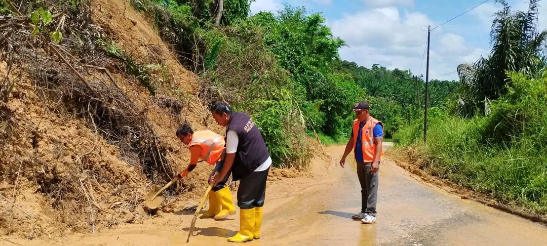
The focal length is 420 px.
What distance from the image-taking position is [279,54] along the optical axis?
56.3 feet

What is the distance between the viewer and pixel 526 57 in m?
13.0

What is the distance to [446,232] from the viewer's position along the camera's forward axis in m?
5.46

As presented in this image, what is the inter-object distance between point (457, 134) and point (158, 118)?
24.0 feet

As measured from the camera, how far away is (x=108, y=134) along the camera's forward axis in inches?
229

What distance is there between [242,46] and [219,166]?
8.22 m

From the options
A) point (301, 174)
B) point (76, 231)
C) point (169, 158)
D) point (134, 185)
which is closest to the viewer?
point (76, 231)

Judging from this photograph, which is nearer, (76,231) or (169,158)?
(76,231)

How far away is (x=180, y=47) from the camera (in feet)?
36.2

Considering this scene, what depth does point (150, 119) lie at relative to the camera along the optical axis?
22.3ft

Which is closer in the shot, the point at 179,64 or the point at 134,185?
the point at 134,185

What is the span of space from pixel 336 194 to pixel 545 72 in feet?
19.6

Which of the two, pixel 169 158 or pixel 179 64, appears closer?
pixel 169 158

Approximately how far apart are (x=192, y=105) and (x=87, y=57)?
2.48m

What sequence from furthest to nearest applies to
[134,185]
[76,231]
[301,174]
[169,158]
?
[301,174]
[169,158]
[134,185]
[76,231]

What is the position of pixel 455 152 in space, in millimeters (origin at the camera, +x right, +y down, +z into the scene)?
(4365, 700, 10016)

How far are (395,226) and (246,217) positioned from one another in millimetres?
2218

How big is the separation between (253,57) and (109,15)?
4.89 meters

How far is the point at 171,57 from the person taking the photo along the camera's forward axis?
9.73m

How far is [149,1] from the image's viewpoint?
10492 mm

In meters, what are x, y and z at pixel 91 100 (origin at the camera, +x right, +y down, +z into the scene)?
(-2.51, -0.31, 5.75)

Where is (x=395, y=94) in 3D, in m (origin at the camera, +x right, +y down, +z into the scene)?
(15.47, -3.63, 52.91)

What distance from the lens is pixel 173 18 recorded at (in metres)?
10.8
